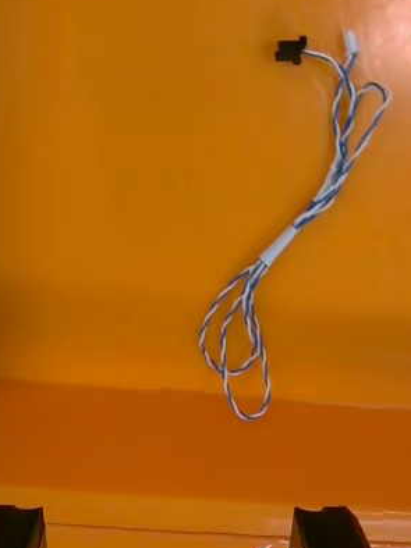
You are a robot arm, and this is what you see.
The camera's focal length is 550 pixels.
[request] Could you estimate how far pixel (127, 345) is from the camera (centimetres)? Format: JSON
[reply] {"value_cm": 25.3}
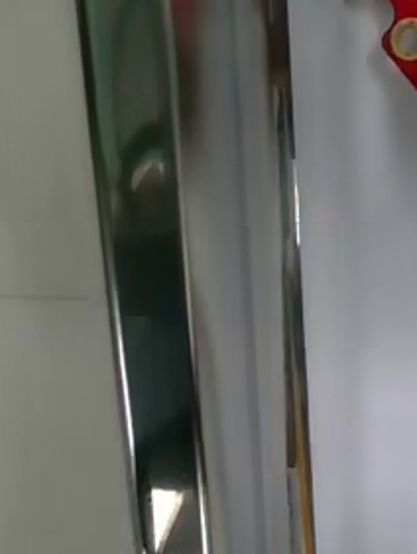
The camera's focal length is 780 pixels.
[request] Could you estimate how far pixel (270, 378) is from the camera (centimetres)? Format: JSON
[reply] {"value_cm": 12.8}
